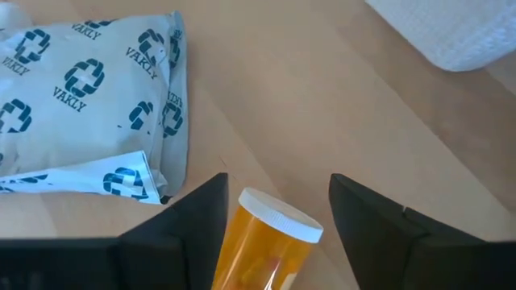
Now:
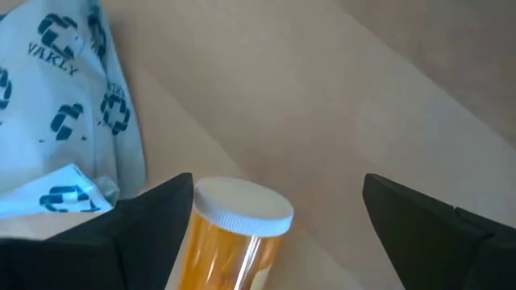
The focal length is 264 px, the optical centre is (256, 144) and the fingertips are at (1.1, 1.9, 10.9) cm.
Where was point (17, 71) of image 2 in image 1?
[112, 66]
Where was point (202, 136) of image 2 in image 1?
[244, 154]
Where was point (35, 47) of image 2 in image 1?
[132, 51]
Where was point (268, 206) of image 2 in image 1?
[303, 217]
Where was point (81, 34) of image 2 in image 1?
[165, 49]
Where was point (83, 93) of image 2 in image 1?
[155, 96]
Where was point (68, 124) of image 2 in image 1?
[142, 117]
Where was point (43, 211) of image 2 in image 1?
[99, 189]
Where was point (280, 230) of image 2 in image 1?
[312, 239]
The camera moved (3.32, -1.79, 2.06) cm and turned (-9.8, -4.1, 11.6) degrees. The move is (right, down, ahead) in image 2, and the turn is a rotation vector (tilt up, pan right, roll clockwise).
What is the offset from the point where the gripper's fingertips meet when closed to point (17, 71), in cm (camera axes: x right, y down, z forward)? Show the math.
Match in image 1: (112, 66)
Lens distortion: small
Without the rotation = (112, 66) rotated by (9.8, 4.1, -11.6) degrees = (111, 49)
Shift in x = 111 - 17 = 94 px
Pixels from centre = 111 - 256 = -145 px
Depth = (focal length × move right - pixels from centre × move ahead) / shift = (264 × 3.32 - (-145) × 2.06) / 94 = (876.48 - (-298.7)) / 94 = 1175.18 / 94 = 12.5 cm
Right of the camera ≈ -11.5 cm
Down from the camera ≈ -3.6 cm
Offset = (right, down, depth) - fingertips = (-11.5, -3.6, 12.5) - (1.1, 1.9, 10.9) = (-12.6, -5.5, 1.6) cm
Is that point where the fingertips would close? no
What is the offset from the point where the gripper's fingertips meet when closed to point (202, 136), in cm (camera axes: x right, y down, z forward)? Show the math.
Match in image 1: (244, 154)
Lens distortion: small
Without the rotation = (244, 154) rotated by (9.8, 4.1, -11.6) degrees = (260, 109)
Shift in x = 260 - 202 = 58 px
Pixels from centre = 260 - 256 = 4 px
Depth = (focal length × move right - pixels from centre × move ahead) / shift = (264 × 3.32 - 4 × 2.06) / 58 = (876.48 - 8.24) / 58 = 868.24 / 58 = 15.0 cm
Right of the camera = (x - centre x) × depth / focal length = (202 - 256) × 15.0 / 264 = -3.1 cm
Down from the camera = (y - centre y) × depth / focal length = (136 - 144) × 15.0 / 264 = -0.5 cm
Offset = (right, down, depth) - fingertips = (-3.1, -0.5, 15.0) - (1.1, 1.9, 10.9) = (-4.2, -2.4, 4.1) cm
Is that point where the fingertips would close? no
